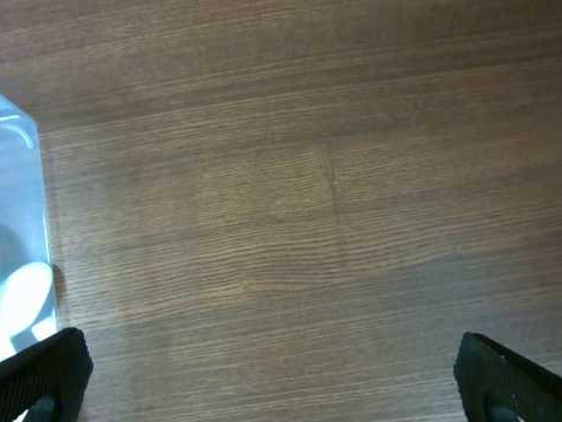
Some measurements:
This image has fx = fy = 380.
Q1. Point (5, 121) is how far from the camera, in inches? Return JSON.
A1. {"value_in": 10.9}

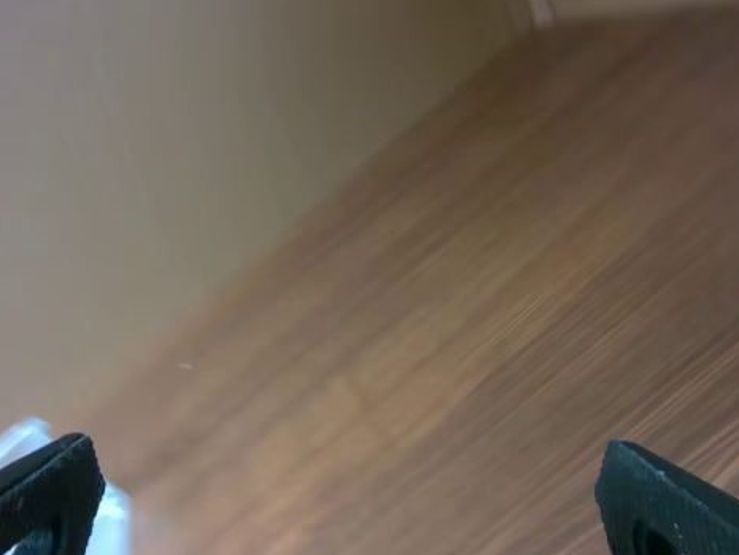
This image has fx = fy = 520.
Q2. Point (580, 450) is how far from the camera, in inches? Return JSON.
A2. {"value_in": 10.1}

